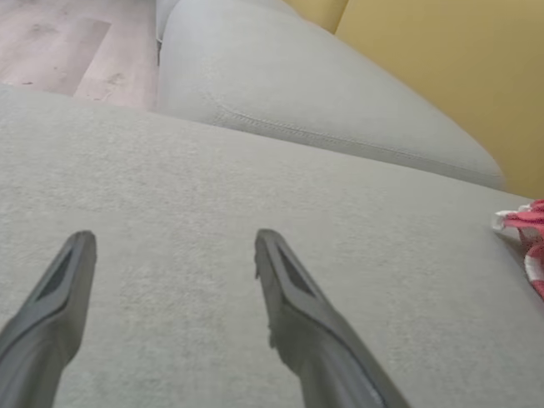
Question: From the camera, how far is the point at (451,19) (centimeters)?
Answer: About 106.6 cm.

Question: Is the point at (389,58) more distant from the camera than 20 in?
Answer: Yep

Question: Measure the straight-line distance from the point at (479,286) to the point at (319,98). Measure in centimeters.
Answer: Roughly 44.6 cm.

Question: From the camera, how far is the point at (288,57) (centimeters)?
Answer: It's 83.3 cm away.

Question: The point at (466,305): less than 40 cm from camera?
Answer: Yep

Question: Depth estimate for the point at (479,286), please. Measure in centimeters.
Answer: 30.7 cm.

